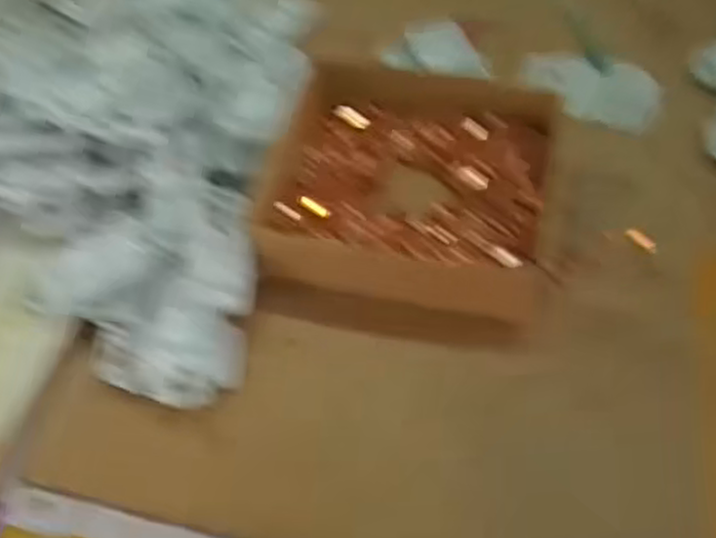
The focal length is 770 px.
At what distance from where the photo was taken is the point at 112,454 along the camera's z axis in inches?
24.44

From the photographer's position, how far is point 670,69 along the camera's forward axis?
0.649 m

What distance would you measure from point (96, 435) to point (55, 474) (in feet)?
0.135

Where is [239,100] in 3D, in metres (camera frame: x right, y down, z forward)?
(-0.091, -0.129, 0.593)

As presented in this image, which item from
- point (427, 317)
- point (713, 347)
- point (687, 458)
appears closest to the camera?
point (687, 458)

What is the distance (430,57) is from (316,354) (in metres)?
0.269

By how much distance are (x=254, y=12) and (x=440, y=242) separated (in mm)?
318

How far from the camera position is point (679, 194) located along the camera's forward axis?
1.951ft

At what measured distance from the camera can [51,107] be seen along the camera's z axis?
547 millimetres

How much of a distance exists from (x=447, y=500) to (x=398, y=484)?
4.2 cm

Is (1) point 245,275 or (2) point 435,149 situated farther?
(2) point 435,149

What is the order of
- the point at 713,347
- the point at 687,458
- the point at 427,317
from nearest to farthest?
the point at 687,458
the point at 713,347
the point at 427,317

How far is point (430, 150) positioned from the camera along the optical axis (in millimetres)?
619

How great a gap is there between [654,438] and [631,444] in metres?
0.016

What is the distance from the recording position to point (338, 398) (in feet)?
2.013

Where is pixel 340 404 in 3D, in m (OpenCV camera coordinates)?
(-0.014, 0.108, 0.613)

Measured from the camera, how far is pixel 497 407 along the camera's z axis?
1.818 ft

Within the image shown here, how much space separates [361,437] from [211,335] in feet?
0.492

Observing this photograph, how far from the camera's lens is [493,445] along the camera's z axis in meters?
0.554

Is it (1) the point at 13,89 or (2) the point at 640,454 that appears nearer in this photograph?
(2) the point at 640,454

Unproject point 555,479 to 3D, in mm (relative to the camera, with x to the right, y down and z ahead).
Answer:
(131, 140, 513)

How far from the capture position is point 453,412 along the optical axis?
1.884 feet

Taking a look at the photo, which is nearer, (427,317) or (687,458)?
(687,458)
